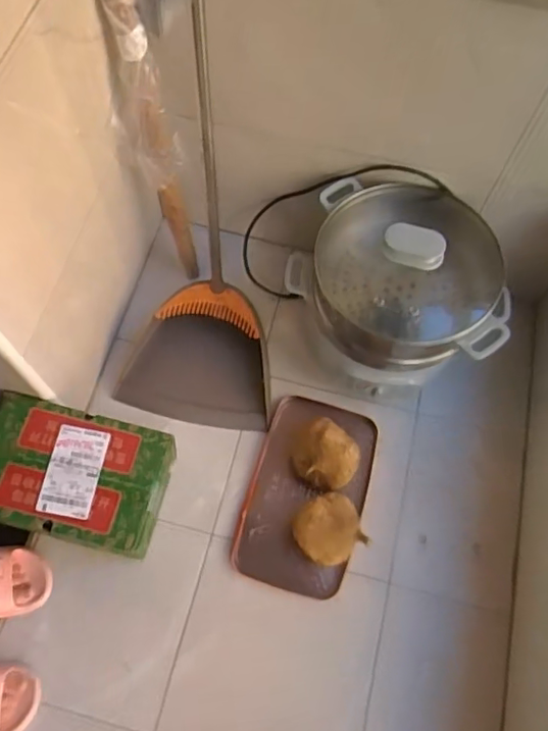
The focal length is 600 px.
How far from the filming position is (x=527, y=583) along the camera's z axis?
0.939 m

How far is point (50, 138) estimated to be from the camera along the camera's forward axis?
72.3 cm

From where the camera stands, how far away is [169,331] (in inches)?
42.17

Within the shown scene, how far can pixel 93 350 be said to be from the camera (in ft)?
3.374

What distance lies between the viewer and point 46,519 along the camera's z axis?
0.847m

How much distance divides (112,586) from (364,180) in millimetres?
772

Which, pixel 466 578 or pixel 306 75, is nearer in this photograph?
pixel 306 75

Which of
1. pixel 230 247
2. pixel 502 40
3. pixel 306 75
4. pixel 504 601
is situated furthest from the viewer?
pixel 230 247

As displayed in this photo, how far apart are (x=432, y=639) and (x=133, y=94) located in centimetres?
93.7

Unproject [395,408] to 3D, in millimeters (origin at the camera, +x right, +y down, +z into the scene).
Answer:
(217, 77, 1077)

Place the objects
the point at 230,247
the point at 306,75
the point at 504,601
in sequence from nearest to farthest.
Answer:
the point at 306,75
the point at 504,601
the point at 230,247

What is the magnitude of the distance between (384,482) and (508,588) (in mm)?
249

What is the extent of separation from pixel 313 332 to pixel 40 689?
0.723 meters

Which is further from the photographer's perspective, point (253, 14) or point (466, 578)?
point (466, 578)

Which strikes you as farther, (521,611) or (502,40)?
(521,611)

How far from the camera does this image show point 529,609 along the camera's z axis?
3.031ft

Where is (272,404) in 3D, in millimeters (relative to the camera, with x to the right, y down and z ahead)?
(-2, 69, 1072)

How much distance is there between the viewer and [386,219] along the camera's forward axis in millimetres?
1000

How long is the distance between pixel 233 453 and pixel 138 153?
519mm

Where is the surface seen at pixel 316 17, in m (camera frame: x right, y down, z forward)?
(0.055, -0.447, 0.761)

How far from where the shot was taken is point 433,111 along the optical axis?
0.854 m

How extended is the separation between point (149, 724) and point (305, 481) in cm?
42.4

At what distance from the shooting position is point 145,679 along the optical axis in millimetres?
902
